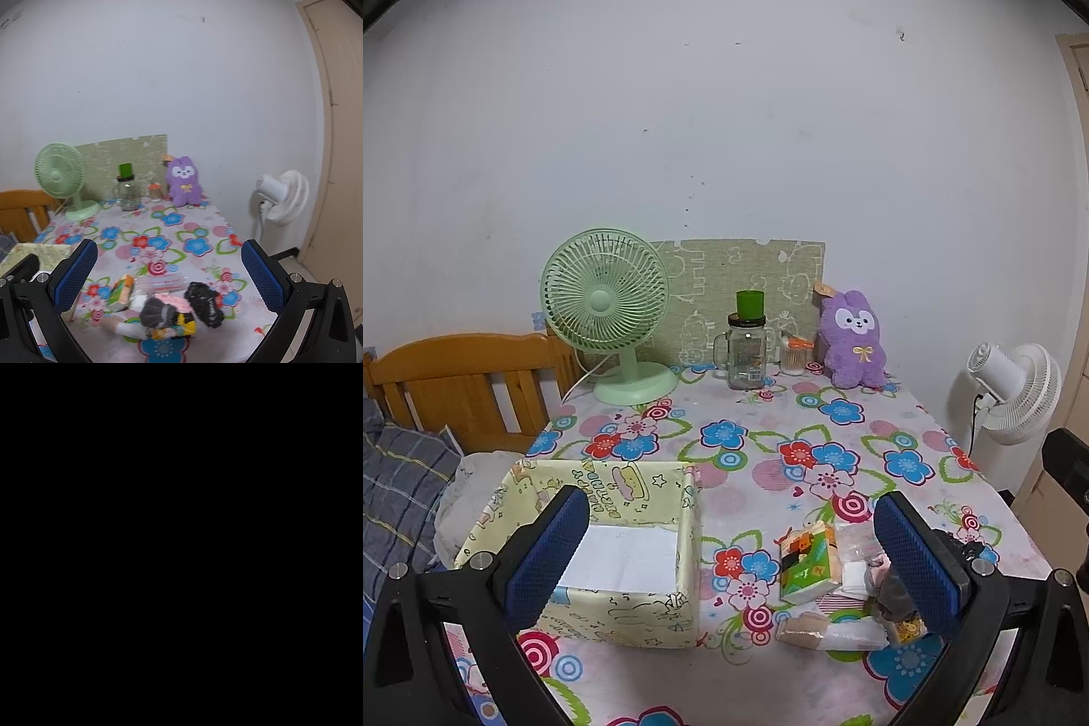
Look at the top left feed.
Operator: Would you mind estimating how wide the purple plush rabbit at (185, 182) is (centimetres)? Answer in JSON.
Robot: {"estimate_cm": 13}
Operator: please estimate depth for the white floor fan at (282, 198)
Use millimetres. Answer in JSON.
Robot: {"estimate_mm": 675}
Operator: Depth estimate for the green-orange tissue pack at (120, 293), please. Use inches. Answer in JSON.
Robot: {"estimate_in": 10}
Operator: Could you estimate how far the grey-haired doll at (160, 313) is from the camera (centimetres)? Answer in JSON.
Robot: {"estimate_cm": 22}
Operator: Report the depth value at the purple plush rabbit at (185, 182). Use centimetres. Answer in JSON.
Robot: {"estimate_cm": 69}
